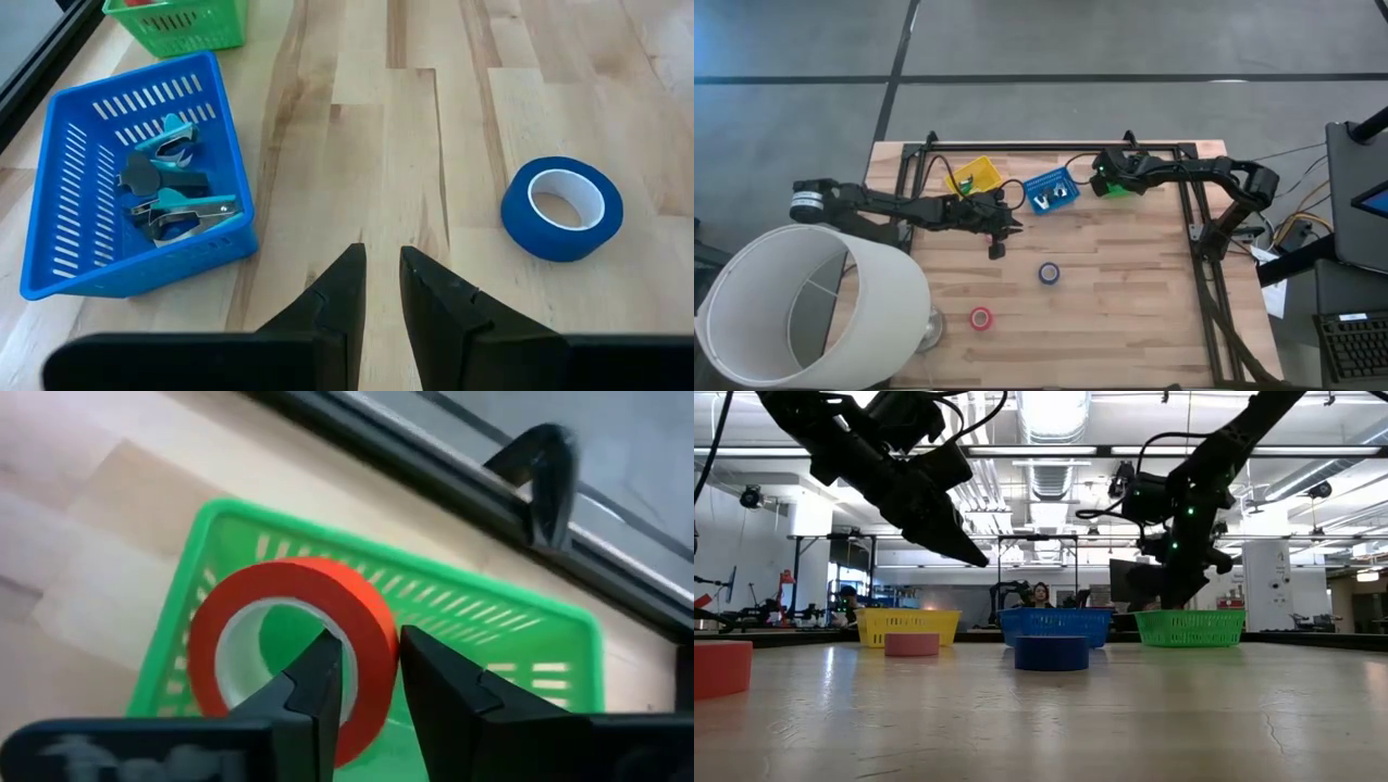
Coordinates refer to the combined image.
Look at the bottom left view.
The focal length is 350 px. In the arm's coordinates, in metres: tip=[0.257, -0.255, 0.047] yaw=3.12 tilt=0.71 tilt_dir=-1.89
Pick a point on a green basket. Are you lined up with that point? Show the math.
Green basket: pixel (510, 636)
Going straight down, the gripper lands at: (379, 644)
Offset right in the picture ≈ 0.073 m
Offset up in the picture ≈ 0.011 m
Picture right, in the arm's axes = (cos(yaw), sin(yaw)) = (cos(3.12), sin(3.12)) = (-1.000, 0.022)
Picture up, in the arm's axes = (-sin(yaw), cos(yaw)) = (-0.022, -1.000)
Move = offset right · picture right + offset up · picture up = 0.073 · (-1.000, 0.022) + 0.011 · (-0.022, -1.000) = (-0.073, -0.009) m
Target = tip + move = (0.257, -0.255) + (-0.073, -0.009) = (0.184, -0.264) m
Length of the move = √((-0.073)² + (-0.009)²) = 0.074 m
Lined up (within 0.02 m)? 0.074 ≥ 0.02, so no
